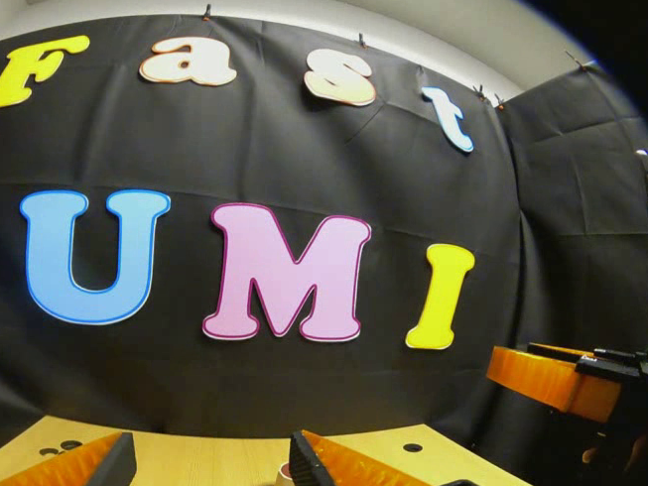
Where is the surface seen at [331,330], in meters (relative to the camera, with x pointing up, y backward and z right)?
(-0.215, -0.682, 0.023)

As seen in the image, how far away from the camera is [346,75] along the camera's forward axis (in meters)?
0.795

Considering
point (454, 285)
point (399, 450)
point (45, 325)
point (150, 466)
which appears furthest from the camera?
point (454, 285)

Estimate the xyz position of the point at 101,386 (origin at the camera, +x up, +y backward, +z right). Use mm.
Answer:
(-344, -490, -461)

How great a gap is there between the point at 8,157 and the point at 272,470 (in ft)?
3.329

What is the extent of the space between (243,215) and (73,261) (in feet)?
1.206

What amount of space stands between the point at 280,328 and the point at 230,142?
0.467 m

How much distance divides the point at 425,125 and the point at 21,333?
118.8cm

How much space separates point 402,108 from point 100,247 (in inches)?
33.87

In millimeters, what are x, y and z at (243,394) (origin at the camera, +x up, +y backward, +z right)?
(-379, -614, -162)

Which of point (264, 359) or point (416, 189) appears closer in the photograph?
point (264, 359)

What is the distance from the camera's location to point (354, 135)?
2.489 ft

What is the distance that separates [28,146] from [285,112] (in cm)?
61.4

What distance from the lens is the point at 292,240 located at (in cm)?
66.5

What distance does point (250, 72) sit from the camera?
700mm

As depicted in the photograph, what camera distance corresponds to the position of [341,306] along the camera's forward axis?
69.6cm

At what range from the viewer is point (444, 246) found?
2.669 ft

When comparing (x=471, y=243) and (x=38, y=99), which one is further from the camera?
(x=471, y=243)

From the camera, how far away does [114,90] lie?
0.570m

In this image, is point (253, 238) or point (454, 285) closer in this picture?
point (253, 238)

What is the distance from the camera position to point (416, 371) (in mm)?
772

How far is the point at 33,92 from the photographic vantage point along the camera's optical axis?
0.487 meters

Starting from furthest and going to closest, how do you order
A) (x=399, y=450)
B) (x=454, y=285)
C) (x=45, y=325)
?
(x=454, y=285), (x=399, y=450), (x=45, y=325)
